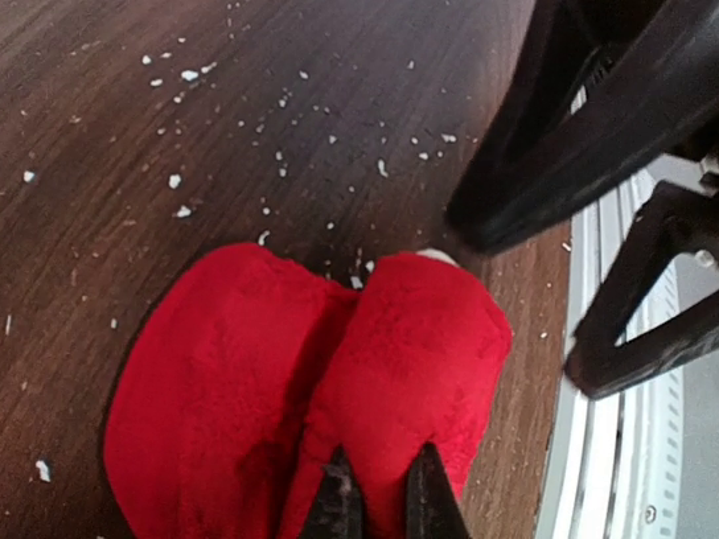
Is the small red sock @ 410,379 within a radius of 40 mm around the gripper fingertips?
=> Yep
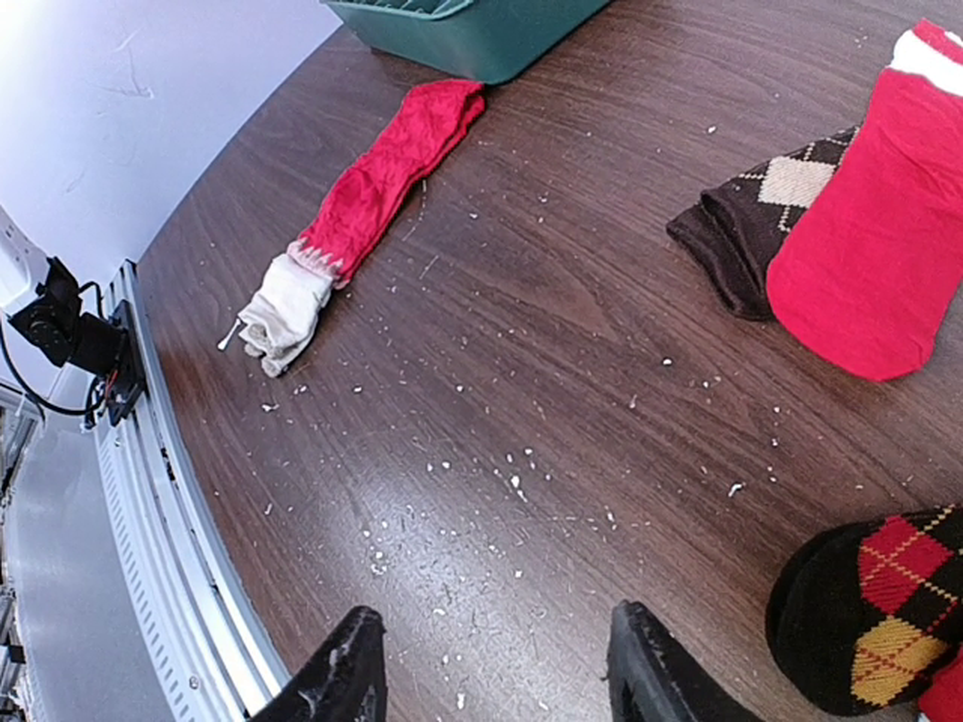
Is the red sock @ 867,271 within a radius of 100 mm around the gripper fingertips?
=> Nope
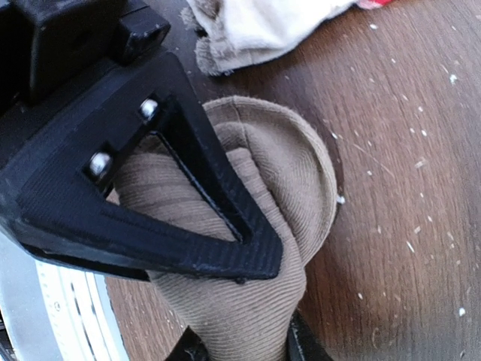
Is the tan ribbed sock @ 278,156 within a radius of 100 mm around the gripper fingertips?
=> Yep
